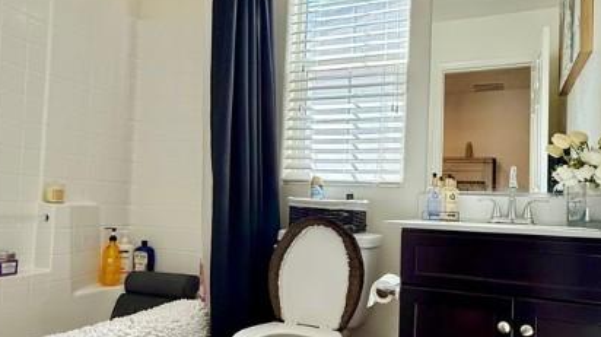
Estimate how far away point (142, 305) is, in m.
2.191
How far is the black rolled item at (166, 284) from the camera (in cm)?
220.1
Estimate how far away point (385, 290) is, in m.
1.646
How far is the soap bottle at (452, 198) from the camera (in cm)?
199.7
